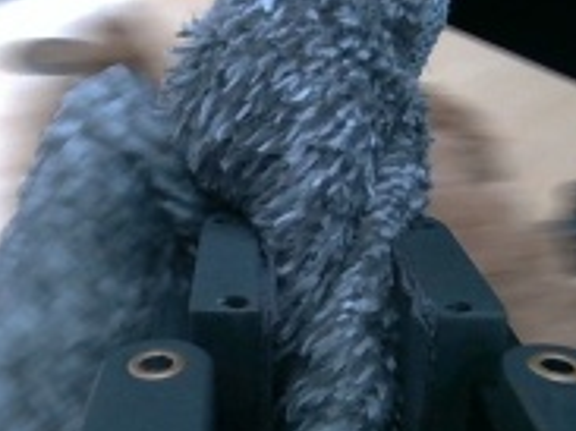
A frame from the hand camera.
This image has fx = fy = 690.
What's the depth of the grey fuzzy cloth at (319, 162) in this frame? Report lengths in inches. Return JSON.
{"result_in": 3.9}
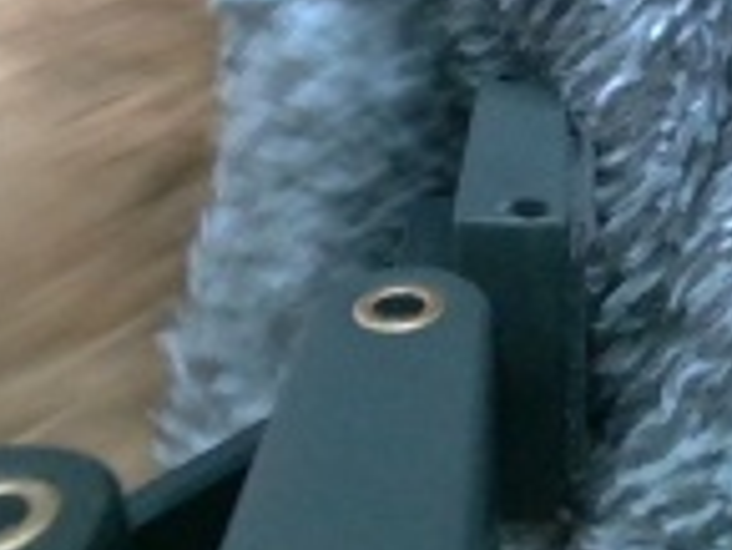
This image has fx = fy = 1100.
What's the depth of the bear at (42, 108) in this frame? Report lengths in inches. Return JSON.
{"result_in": 4.8}
